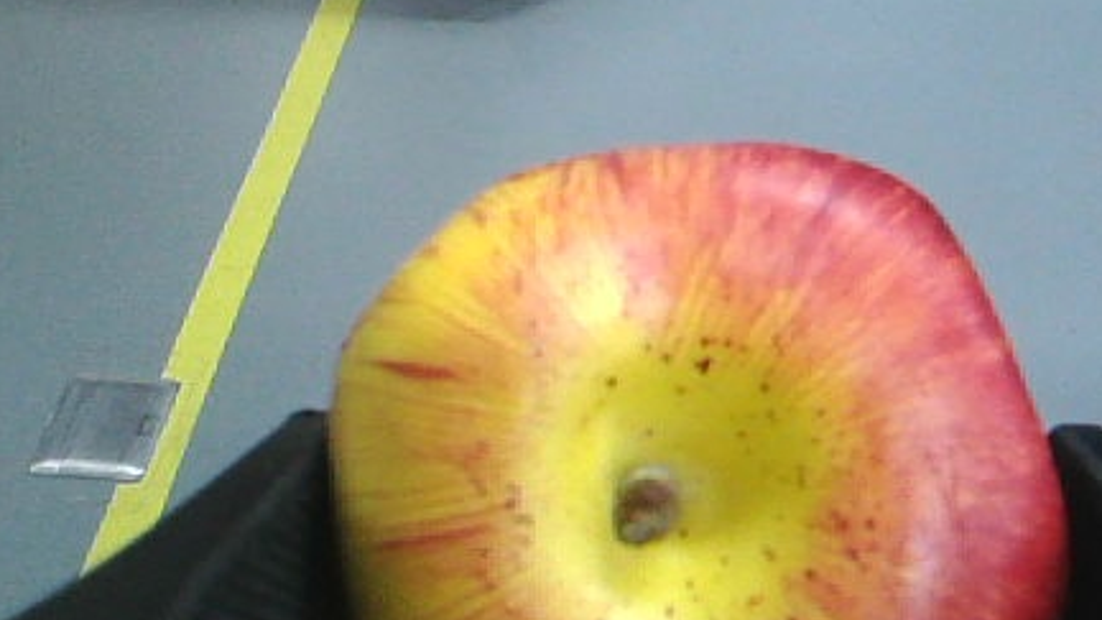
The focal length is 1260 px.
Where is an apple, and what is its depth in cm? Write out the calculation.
Pixel: (700, 491)
Opposite edges: (341, 520), (1054, 477)
Apparent span = √((1054 - 341)² + (520 - 477)²) = 714 px
Real span ≈ 6.0 cm
Depth = focal length · real span / apparent span = 1260 · 6.0 / 714 = 10.6 cm
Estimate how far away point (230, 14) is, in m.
1.721
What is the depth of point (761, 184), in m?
0.113
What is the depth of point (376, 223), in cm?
146.9
